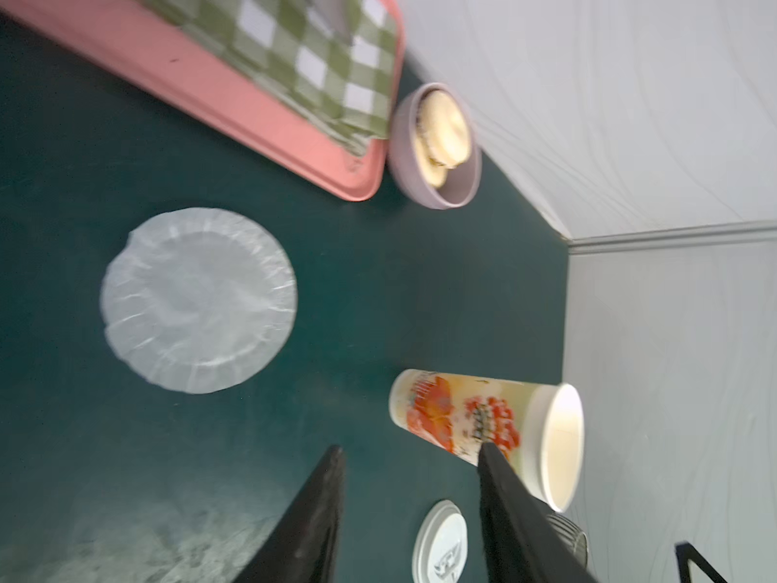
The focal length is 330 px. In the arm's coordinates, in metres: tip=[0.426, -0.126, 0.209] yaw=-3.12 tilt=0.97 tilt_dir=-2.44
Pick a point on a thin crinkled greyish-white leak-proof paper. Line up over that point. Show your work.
Thin crinkled greyish-white leak-proof paper: at (197, 300)
Where the gripper would land: (201, 380)
Offset right in the image ≈ -0.004 m
Offset up in the image ≈ 0.050 m
Image right, in the arm's axes = (cos(yaw), sin(yaw)) = (cos(-3.12), sin(-3.12)) = (-1.000, -0.022)
Image up, in the arm's axes = (-sin(yaw), cos(yaw)) = (0.022, -1.000)
Move = offset right * image right + offset up * image up = -0.004 * (-1.000, -0.022) + 0.050 * (0.022, -1.000) = (0.005, -0.050) m
Target = tip + move = (0.426, -0.126) + (0.005, -0.050) = (0.431, -0.176) m
Distance to move = sqrt(0.005^2 + (-0.050)^2) = 0.050 m
Lined up before moving (within 0.02 m)? 0.050 >= 0.02, so no
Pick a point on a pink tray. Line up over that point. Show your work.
Pink tray: at (113, 31)
Where the gripper would land: (201, 380)
Offset right in the image ≈ -0.056 m
Offset up in the image ≈ 0.196 m
Image right, in the arm's axes = (cos(yaw), sin(yaw)) = (cos(-3.12), sin(-3.12)) = (-1.000, -0.022)
Image up, in the arm's axes = (-sin(yaw), cos(yaw)) = (0.022, -1.000)
Move = offset right * image right + offset up * image up = -0.056 * (-1.000, -0.022) + 0.196 * (0.022, -1.000) = (0.060, -0.195) m
Target = tip + move = (0.426, -0.126) + (0.060, -0.195) = (0.486, -0.321) m
Distance to move = sqrt(0.060^2 + (-0.195)^2) = 0.204 m
Lined up before moving (within 0.02 m)? 0.204 >= 0.02, so no
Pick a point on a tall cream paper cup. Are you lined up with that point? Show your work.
Tall cream paper cup: at (460, 411)
Where the gripper would land: (201, 380)
Offset right in the image ≈ 0.168 m
Offset up in the image ≈ -0.037 m
Image right, in the arm's axes = (cos(yaw), sin(yaw)) = (cos(-3.12), sin(-3.12)) = (-1.000, -0.022)
Image up, in the arm's axes = (-sin(yaw), cos(yaw)) = (0.022, -1.000)
Move = offset right * image right + offset up * image up = 0.168 * (-1.000, -0.022) + (-0.037) * (0.022, -1.000) = (-0.169, 0.033) m
Target = tip + move = (0.426, -0.126) + (-0.169, 0.033) = (0.257, -0.093) m
Distance to move = sqrt((-0.169)^2 + 0.033^2) = 0.172 m
Lined up (within 0.02 m)? 0.172 >= 0.02, so no
